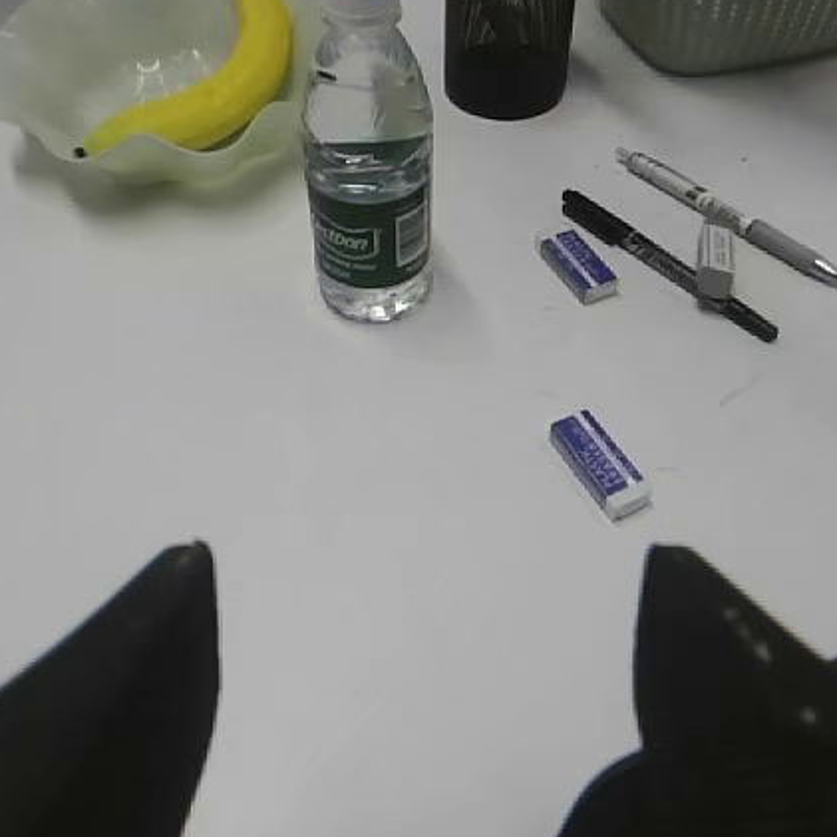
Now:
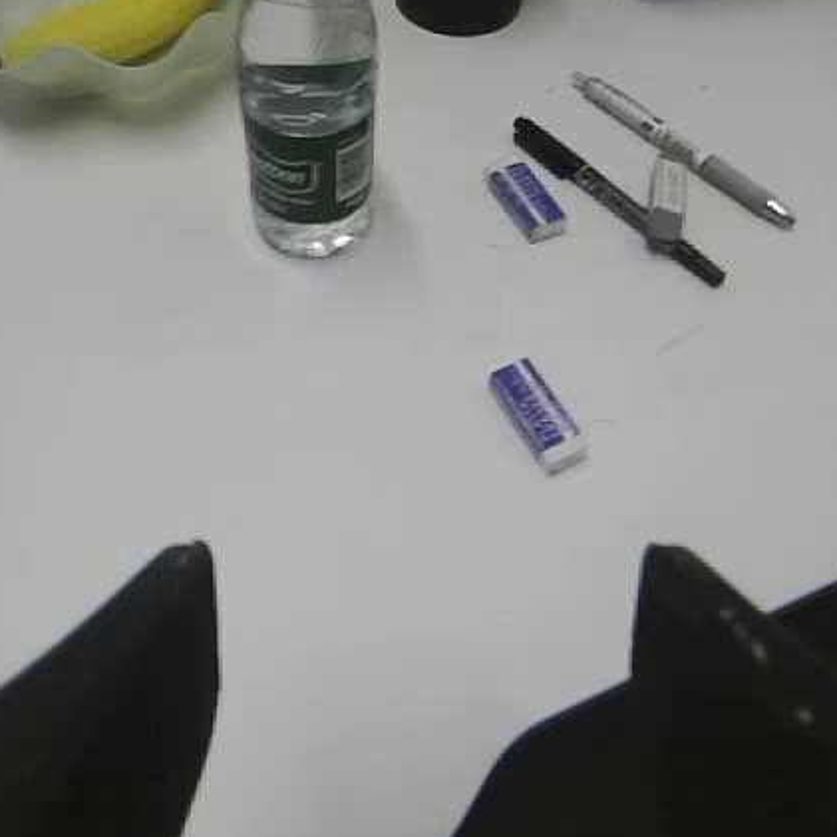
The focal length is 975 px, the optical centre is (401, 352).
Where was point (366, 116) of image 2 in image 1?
[422, 187]
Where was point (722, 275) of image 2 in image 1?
[775, 330]
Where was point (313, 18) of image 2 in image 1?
[371, 98]
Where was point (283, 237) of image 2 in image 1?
[347, 303]
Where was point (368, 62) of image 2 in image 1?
[424, 138]
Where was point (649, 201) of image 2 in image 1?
[697, 263]
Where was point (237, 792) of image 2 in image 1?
[314, 831]
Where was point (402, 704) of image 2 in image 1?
[475, 746]
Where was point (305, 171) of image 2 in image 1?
[367, 238]
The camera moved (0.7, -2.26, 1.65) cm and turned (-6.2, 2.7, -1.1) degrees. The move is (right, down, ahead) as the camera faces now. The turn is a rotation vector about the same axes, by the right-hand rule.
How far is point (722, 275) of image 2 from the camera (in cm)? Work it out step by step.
Match in image 1: (775, 330)
Lens distortion: small
Without the rotation = (775, 330) rotated by (6.2, -2.7, 1.1) degrees = (727, 232)
Disparity in y = 232 - 275 = -43 px
Pixels from centre = 232 - 352 = -120 px
Depth = (focal length × move down - pixels from centre × move ahead) / disparity = (975 × (-2.26) - (-120) × 1.65) / (-43) = (-2203.5 - (-198)) / (-43) = -2005.5 / (-43) = 46.6 cm
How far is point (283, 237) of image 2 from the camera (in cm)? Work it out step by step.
Match in image 1: (347, 303)
Lens distortion: small
Without the rotation = (347, 303) rotated by (6.2, -2.7, 1.1) degrees = (302, 194)
Disparity in y = 194 - 237 = -43 px
Pixels from centre = 194 - 352 = -158 px
Depth = (focal length × move down - pixels from centre × move ahead) / disparity = (975 × (-2.26) - (-158) × 1.65) / (-43) = (-2203.5 - (-260.7)) / (-43) = -1942.8 / (-43) = 45.2 cm
